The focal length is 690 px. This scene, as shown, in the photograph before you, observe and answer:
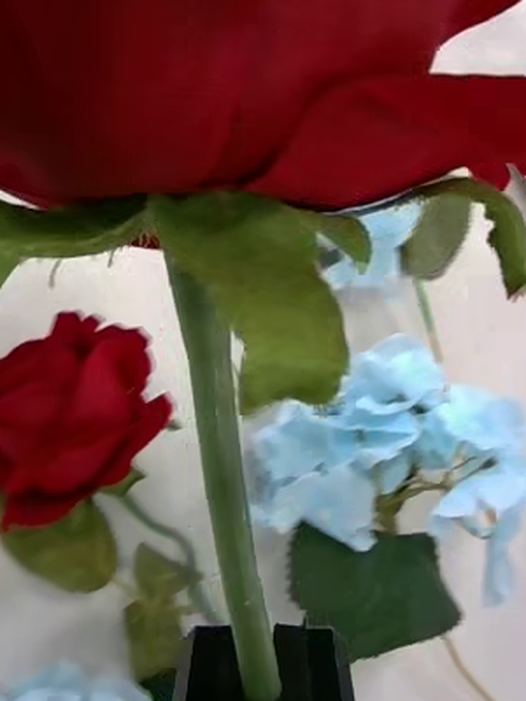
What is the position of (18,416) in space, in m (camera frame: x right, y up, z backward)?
(-0.094, -0.025, -0.268)

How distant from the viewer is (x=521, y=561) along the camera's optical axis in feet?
1.662

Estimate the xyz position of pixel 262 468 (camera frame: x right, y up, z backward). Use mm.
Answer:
(0, -60, -357)

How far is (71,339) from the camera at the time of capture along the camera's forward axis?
29.0cm

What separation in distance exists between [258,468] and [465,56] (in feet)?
1.759

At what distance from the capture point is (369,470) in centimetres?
33.8

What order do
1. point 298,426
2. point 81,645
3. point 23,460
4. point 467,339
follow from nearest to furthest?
1. point 23,460
2. point 81,645
3. point 298,426
4. point 467,339

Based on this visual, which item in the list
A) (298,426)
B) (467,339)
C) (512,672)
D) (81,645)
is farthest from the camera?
(467,339)

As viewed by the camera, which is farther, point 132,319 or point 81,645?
point 132,319

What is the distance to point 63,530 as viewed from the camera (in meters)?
0.318

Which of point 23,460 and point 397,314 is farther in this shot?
point 397,314

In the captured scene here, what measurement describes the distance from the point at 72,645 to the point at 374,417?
174 mm

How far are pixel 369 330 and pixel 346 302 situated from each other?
0.085 ft

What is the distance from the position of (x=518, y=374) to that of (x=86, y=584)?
1.311 ft

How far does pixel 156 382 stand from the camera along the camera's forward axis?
0.371m

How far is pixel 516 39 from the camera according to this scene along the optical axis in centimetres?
78.2

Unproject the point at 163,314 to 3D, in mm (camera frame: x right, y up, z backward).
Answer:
(-55, 21, -386)

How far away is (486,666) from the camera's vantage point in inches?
17.94

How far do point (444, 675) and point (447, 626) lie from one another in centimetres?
15.3

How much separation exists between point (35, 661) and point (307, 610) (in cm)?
11.8

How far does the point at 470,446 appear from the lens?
1.155ft

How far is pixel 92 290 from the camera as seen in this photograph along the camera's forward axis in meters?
0.364
